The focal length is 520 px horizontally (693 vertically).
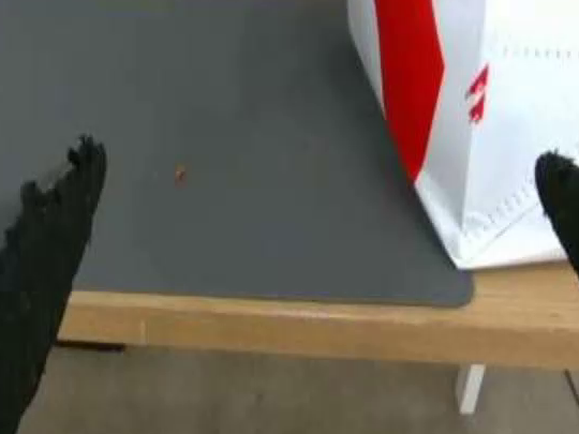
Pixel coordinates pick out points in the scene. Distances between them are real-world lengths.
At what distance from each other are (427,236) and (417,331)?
0.206 ft

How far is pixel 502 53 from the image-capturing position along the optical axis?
0.833 ft

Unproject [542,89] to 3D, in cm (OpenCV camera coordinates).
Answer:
(12.8, -4.9, 26.2)

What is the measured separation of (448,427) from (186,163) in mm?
1090

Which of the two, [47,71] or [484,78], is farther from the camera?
[47,71]

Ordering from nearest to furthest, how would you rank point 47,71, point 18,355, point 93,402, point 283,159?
point 18,355, point 283,159, point 47,71, point 93,402

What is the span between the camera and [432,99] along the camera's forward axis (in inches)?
11.40

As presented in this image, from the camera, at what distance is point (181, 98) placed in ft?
1.488

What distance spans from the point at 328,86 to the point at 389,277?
0.193 m

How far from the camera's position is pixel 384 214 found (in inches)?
14.12

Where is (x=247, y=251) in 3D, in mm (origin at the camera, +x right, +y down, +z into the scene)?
(-28, 16, 334)

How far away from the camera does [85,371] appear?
1.380 meters

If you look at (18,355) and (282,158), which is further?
(282,158)

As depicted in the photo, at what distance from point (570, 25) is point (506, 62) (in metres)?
0.032

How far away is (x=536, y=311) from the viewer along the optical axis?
1.001ft

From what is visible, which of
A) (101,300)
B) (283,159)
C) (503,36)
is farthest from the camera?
(283,159)

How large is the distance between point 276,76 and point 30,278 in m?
0.406

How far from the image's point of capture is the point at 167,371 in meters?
1.394

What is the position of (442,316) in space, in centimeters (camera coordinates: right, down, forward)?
(8.6, 4.2, 29.9)

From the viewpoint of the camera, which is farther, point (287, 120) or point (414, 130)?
point (287, 120)

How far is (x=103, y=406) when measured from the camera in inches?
51.74

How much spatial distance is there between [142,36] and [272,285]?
0.311m

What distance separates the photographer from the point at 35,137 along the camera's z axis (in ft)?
1.336
